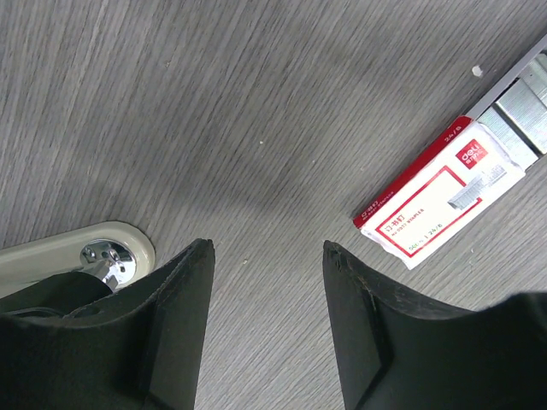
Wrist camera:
Prompt: Point 325,32 and point 279,348: distance (meters)? Number only.
Response: 0.178

Prompt: Work out how far point 31,125 is from the camera's viewpoint. [meters] Number only.
Response: 0.150

Prompt: If I'm looking through this camera, how far away is point 373,213 (meters)? Number only.
Response: 0.158

Prompt: For the log: distance between point 368,81 and point 31,125 (meters)? Number only.
Response: 0.151

